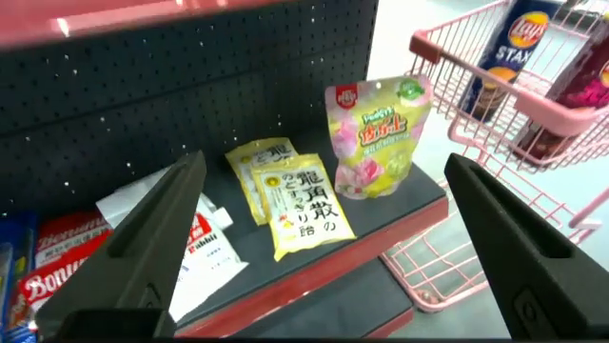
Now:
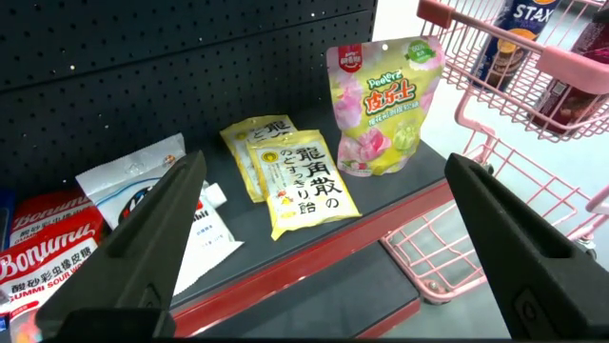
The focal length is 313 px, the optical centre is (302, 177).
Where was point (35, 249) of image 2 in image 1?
[62, 270]
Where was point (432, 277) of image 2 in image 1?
[425, 288]
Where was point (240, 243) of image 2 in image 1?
[246, 264]
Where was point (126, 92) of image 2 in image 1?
[140, 123]
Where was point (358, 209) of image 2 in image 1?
[353, 231]
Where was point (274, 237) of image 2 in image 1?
[276, 259]
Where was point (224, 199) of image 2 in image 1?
[230, 222]
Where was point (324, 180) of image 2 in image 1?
[323, 204]
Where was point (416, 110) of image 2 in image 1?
[407, 140]
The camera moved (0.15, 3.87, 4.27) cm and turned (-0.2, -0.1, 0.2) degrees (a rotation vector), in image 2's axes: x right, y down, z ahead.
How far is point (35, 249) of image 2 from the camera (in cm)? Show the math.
In image 1: (62, 270)
Lens distortion: small
With the camera's turn undone = (62, 270) rotated by (0.2, 0.1, -0.2) degrees = (63, 270)
Disparity in x = 63 - 35 = 28 px
Pixels from centre = 63 - 302 = -239 px
Depth = (focal length × move right - pixels from centre × move ahead) / disparity = (313 × 0.15 - (-239) × 4.27) / 28 = (46.95 - (-1020.53)) / 28 = 1067.48 / 28 = 38.1 cm
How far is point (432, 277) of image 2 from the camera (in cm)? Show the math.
In image 1: (425, 288)
Lens distortion: small
With the camera's turn undone = (425, 288) rotated by (0.2, 0.1, -0.2) degrees = (426, 286)
Disparity in y = 286 - 277 = 9 px, too small to triangulate
Depth by eye ≈ 84.5 cm
